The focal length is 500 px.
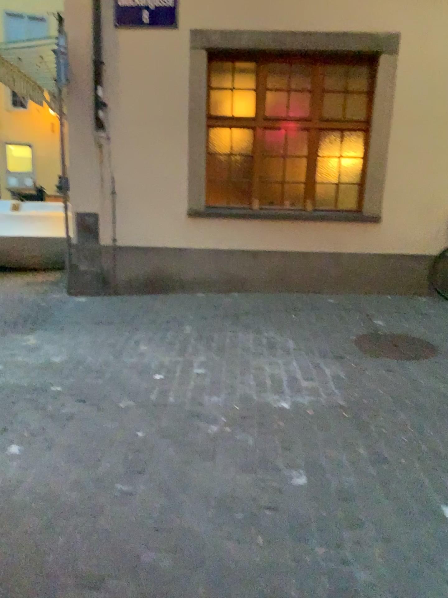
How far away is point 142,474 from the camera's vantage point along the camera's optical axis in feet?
7.89

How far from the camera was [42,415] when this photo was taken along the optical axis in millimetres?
3090

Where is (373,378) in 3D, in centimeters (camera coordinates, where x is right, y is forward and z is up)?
(114, 376, -65)

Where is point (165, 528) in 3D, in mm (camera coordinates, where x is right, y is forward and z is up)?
(-233, 2021, -957)

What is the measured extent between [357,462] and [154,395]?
146cm

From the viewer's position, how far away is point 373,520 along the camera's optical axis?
2.07m

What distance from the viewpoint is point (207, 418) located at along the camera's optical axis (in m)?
3.03

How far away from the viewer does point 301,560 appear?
1.85 meters

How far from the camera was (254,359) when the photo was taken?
4188 mm

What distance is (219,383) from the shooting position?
364 centimetres

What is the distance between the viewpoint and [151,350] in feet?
14.6

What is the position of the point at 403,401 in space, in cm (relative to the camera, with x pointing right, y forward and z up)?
(121, 332, -73)

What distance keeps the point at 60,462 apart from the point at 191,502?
30.0 inches

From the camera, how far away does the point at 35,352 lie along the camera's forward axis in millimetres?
4336

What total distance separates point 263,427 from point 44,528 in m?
1.33

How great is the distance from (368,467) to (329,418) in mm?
576

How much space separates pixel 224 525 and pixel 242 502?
0.58 ft
